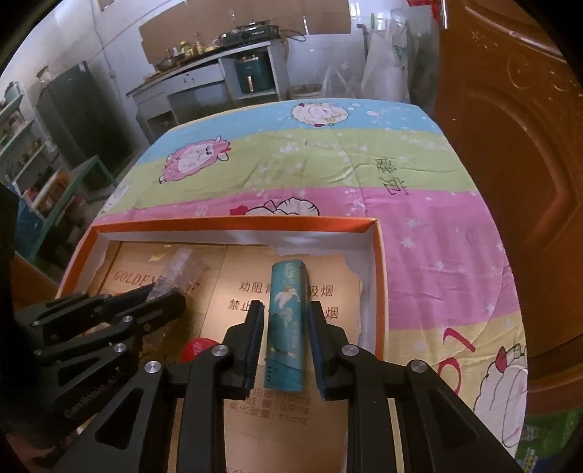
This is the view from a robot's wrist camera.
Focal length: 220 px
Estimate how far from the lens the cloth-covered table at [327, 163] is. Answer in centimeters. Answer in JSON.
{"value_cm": 22.0}
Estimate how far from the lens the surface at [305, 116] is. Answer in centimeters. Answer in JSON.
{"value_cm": 29.6}
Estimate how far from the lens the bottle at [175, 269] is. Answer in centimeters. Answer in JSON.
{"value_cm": 14.9}
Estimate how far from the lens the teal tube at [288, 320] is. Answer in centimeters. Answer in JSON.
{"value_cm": 12.3}
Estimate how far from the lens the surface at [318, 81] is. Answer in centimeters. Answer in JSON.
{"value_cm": 136.6}
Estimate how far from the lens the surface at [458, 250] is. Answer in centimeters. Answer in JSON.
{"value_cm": 14.1}
